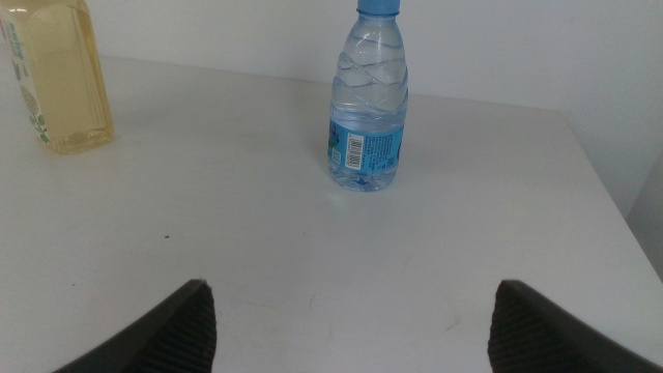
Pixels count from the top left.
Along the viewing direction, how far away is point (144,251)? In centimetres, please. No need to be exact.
~35 cm
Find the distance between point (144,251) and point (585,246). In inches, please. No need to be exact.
~14 in
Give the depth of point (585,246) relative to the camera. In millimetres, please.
~382 mm
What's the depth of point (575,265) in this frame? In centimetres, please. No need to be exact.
~36 cm
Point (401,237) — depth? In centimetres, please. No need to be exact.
~38 cm
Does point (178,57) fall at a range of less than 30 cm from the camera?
no
